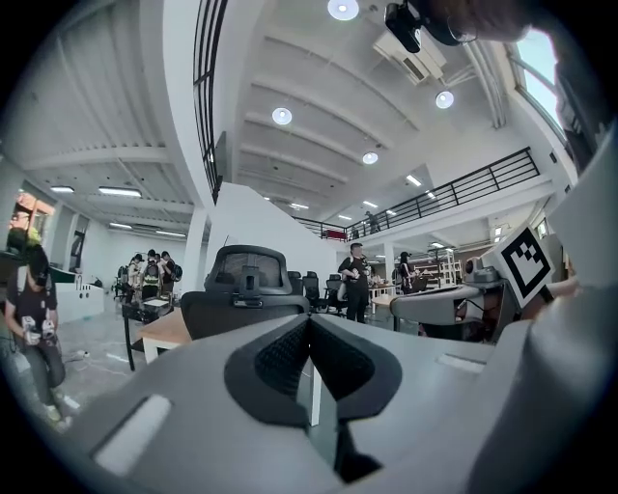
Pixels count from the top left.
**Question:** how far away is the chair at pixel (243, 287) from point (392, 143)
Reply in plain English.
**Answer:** Somewhere around 712 cm.

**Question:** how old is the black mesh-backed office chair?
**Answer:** The photo can't tell us how old the chair is.

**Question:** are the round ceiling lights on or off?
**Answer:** They're on.

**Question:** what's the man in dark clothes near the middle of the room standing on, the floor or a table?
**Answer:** He's standing on the floor.

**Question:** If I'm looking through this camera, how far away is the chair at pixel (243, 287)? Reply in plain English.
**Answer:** The camera is 46 cm from the chair at pixel (243, 287).

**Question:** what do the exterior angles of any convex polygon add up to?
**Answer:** They always add up to 360 degrees, taking one at each vertex.

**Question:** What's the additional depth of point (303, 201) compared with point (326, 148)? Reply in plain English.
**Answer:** That's about 416 cm.

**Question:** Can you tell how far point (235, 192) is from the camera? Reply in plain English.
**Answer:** Somewhere near 386 cm.

